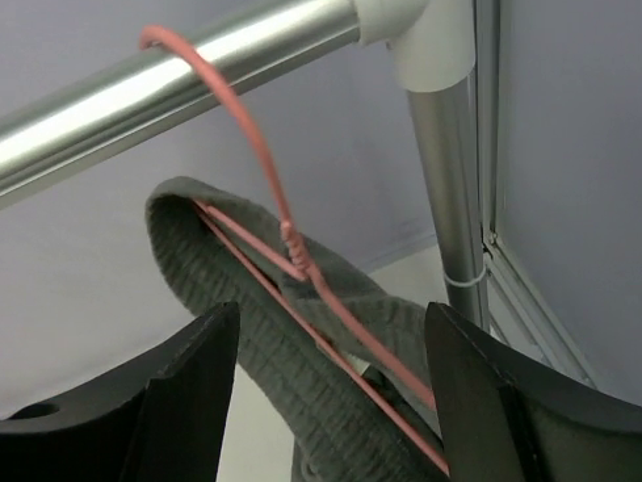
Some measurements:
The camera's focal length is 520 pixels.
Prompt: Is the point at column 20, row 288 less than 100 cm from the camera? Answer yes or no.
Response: Yes

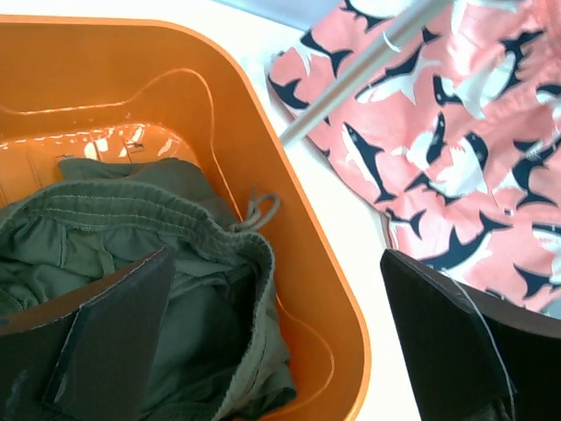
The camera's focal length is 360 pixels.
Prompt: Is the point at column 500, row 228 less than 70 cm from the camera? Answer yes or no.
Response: Yes

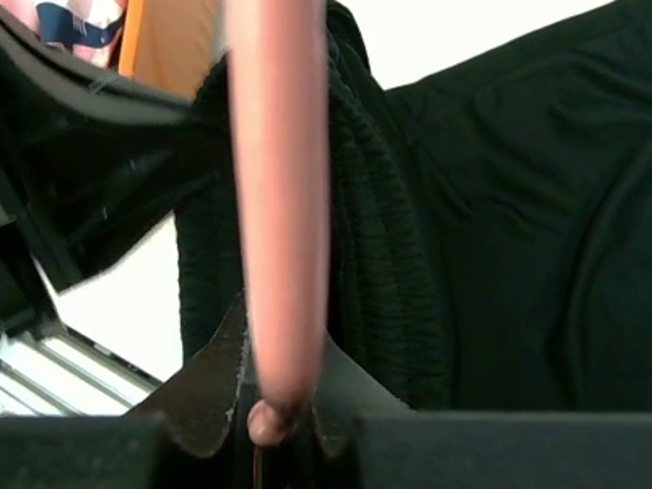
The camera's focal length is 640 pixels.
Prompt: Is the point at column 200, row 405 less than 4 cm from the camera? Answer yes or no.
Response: No

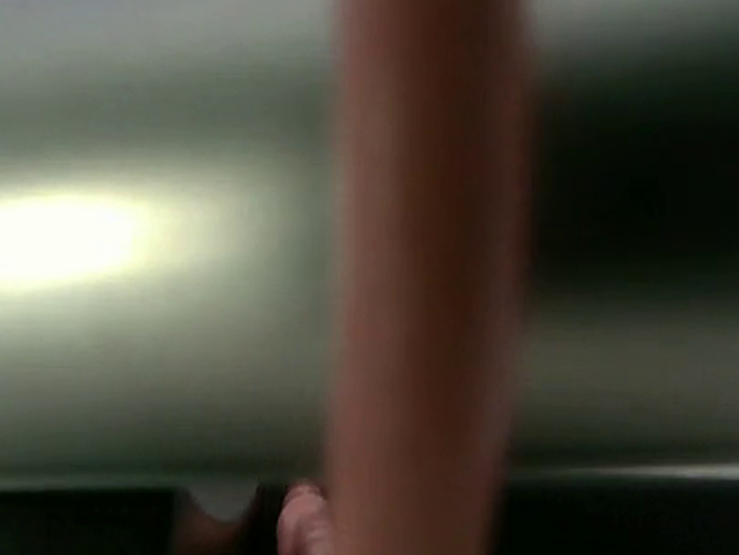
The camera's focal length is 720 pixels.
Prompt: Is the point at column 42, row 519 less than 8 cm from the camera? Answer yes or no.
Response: Yes

